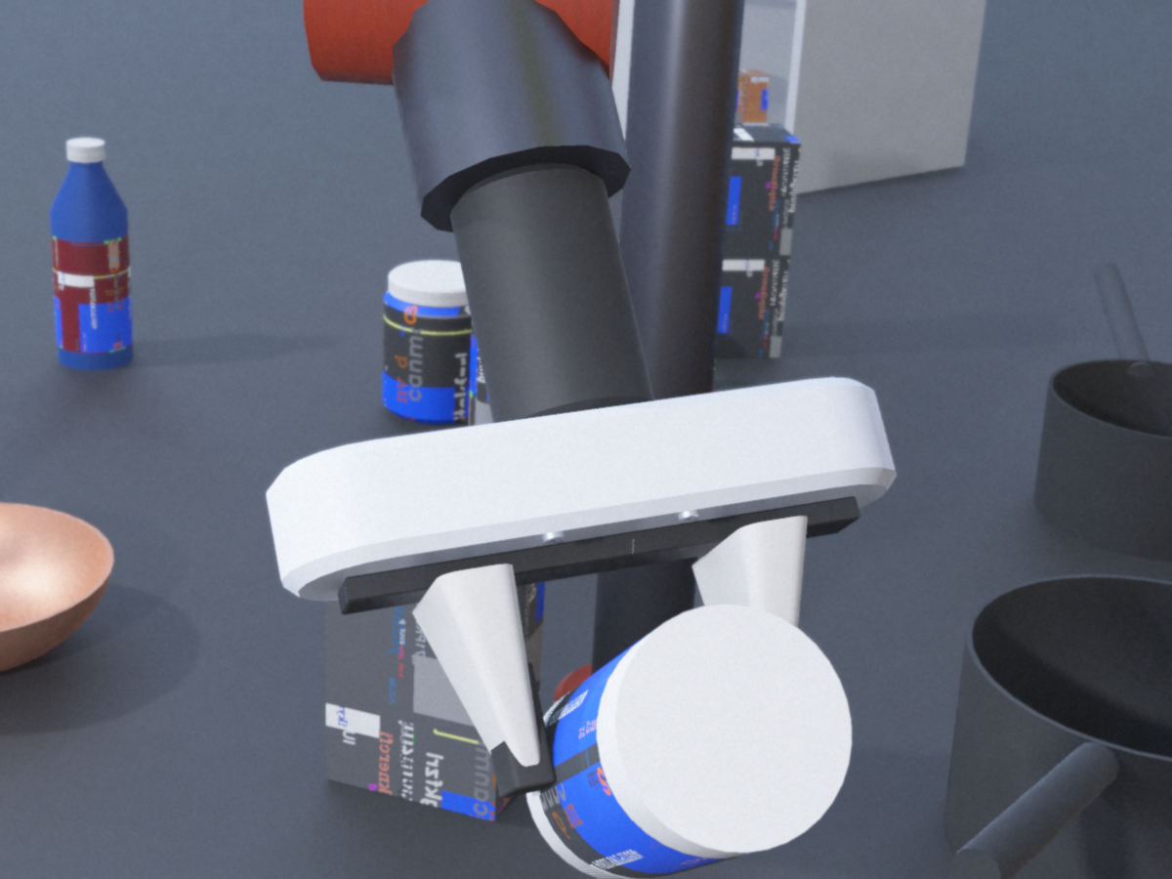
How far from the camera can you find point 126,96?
255.0 centimetres

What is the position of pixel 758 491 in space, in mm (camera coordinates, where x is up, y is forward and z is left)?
(-13, 447, -41)

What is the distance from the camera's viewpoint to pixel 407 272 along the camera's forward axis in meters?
1.51

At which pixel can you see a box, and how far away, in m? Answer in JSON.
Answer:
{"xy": [757, 240], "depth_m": 1.659}

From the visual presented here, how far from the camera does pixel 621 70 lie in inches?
88.64

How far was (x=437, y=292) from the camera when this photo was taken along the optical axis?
1.47 metres

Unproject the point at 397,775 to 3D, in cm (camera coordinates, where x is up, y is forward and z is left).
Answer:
(-18.2, 100.9, 10.2)

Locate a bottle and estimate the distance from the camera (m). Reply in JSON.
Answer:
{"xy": [694, 747], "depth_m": 0.382}

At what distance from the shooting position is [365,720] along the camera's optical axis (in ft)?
3.29

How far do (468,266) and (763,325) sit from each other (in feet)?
4.07

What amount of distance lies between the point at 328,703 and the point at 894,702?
353 mm

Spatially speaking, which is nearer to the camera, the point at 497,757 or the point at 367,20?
the point at 497,757

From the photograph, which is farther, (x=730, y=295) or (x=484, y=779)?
(x=730, y=295)

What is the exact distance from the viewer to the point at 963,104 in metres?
2.39

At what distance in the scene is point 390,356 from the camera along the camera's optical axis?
4.942 feet

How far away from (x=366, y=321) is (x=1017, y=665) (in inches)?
33.47

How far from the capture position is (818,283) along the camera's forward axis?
1926 millimetres

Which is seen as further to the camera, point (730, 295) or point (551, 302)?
point (730, 295)

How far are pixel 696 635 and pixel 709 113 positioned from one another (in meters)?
0.57
